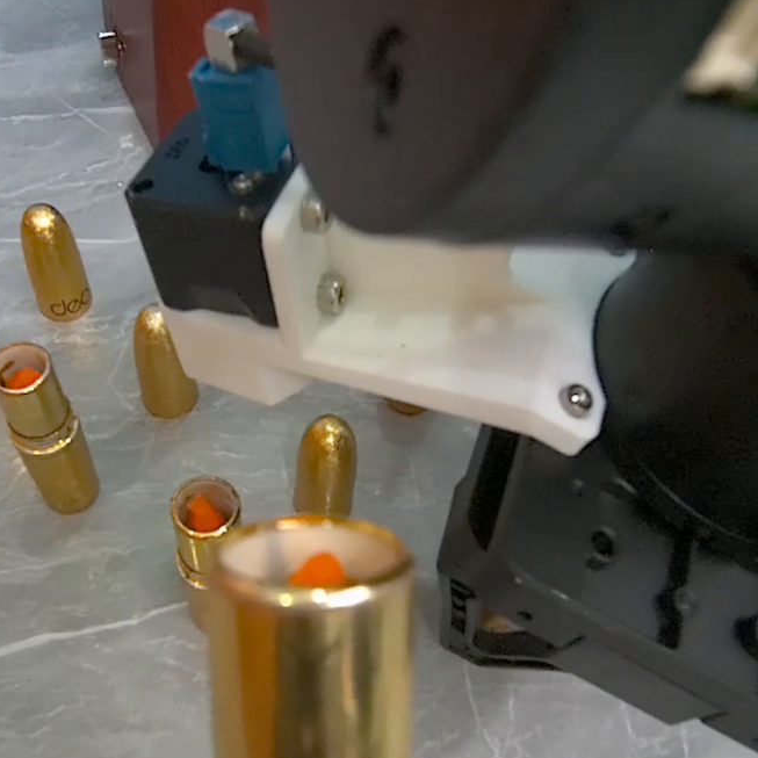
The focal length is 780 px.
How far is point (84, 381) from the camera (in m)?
0.27
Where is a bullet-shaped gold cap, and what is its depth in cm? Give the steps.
Position in the image: (50, 247)
Edge pixels: (37, 205), (70, 321)
Size in pixels = √((70 − 37)² + (321 − 205)²) = 121 px
Physical size ≈ 3.9 cm
Distance = focal length × physical size ÷ size in pixels = 780 × 3.9 ÷ 121 = 25.1 cm
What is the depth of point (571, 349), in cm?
13.6
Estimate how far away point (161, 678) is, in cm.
22.4
